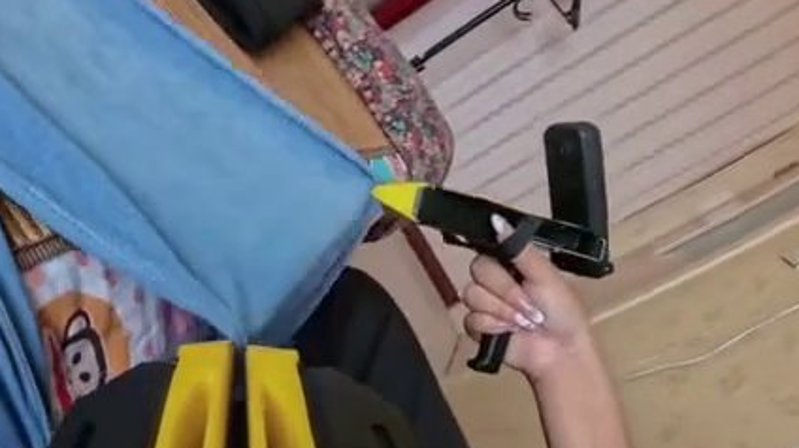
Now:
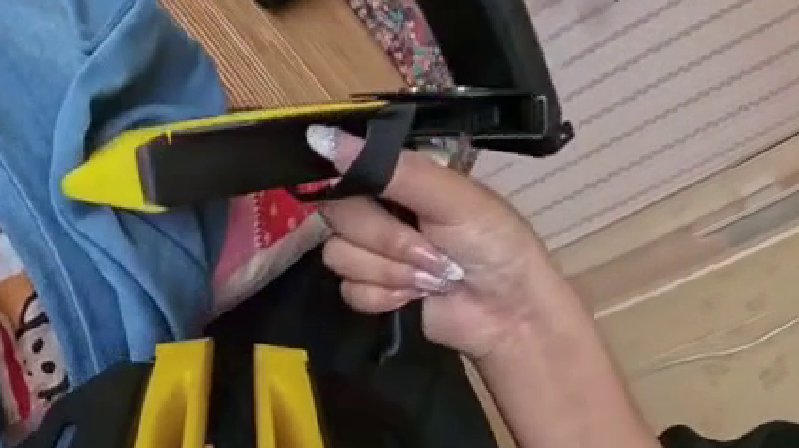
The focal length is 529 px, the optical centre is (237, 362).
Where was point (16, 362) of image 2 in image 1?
[60, 371]
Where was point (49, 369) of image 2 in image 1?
[86, 379]
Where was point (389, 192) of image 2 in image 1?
moved
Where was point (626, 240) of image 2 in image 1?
hidden
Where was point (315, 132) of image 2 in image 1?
moved
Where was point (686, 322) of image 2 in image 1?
[647, 335]
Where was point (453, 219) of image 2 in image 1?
moved
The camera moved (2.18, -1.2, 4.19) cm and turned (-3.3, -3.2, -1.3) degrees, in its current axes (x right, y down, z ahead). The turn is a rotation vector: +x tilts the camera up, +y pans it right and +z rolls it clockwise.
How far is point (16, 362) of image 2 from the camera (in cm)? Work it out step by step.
In image 1: (60, 371)
Lens distortion: too large to triangulate
Estimated depth ~ 21.0 cm
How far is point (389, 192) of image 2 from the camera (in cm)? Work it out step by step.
In image 1: it moved, so can't triangulate
Estimated depth ~ 19.1 cm
